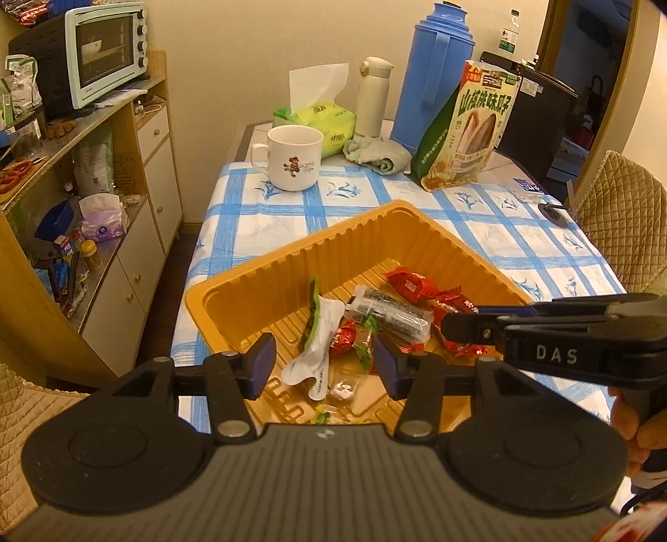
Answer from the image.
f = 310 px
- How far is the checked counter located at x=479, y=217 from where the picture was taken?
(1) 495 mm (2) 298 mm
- 1
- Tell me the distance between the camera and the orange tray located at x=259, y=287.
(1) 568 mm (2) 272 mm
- 2
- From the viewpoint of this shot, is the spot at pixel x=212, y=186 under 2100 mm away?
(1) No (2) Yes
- 2
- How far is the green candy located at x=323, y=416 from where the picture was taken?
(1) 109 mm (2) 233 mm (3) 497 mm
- 2
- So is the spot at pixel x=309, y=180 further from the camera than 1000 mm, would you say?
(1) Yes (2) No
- 2
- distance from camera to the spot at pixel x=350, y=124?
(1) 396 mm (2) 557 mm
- 2
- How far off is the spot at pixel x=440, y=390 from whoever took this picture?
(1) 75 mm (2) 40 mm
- 1
